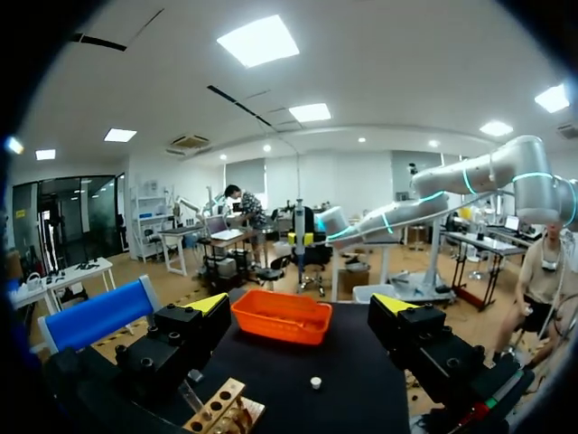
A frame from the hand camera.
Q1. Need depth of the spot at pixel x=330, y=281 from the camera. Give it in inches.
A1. 102.9 in

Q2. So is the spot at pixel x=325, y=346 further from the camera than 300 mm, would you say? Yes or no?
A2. Yes

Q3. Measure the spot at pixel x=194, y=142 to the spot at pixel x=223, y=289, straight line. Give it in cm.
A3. 319.6 cm

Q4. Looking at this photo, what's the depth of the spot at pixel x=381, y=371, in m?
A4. 0.339 m

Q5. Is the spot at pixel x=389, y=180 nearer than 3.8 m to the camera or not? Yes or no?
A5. No

